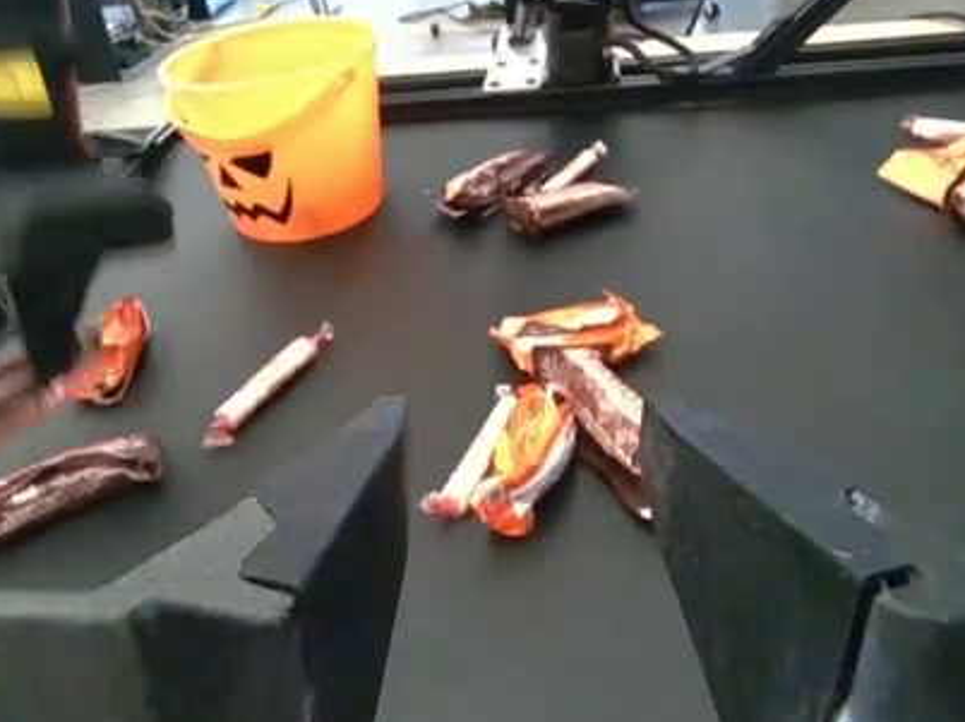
Query: Not the length, the width: how wide is the orange bucket? (Unit: mm)
Result: 121
Query: distance from camera to the orange packet seen at (601, 327)? (Unit: mm)
Result: 380
Query: So how far is the orange packet seen at (601, 327) from the orange bucket seen at (270, 85)? (Unit: mm)
Result: 241
